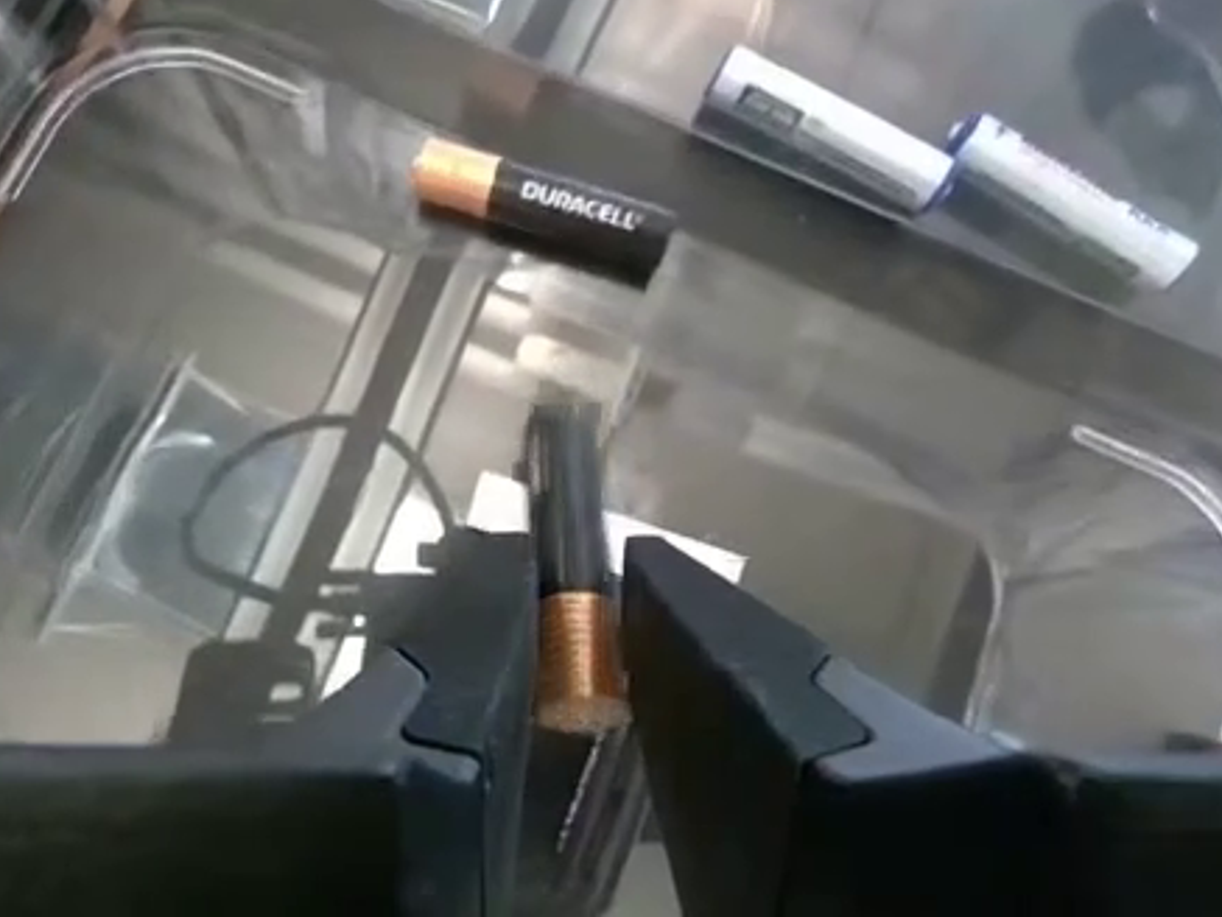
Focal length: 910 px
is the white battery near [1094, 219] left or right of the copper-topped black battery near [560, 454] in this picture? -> right
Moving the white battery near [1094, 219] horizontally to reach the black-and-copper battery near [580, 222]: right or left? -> left
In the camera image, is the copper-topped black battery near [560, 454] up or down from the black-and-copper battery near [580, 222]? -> down
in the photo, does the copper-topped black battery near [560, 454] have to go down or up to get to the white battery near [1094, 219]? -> up
